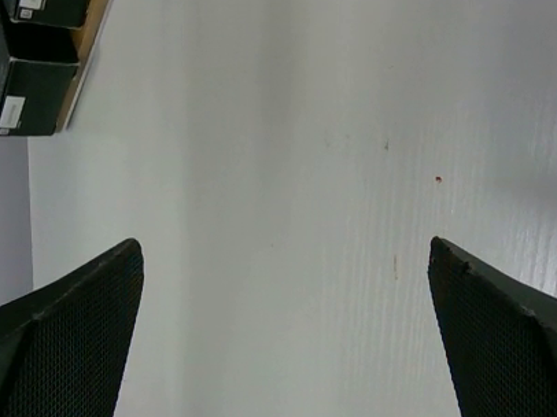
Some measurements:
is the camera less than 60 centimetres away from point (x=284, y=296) yes
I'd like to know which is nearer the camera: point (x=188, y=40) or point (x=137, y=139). point (x=188, y=40)
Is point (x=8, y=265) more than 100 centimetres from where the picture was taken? no
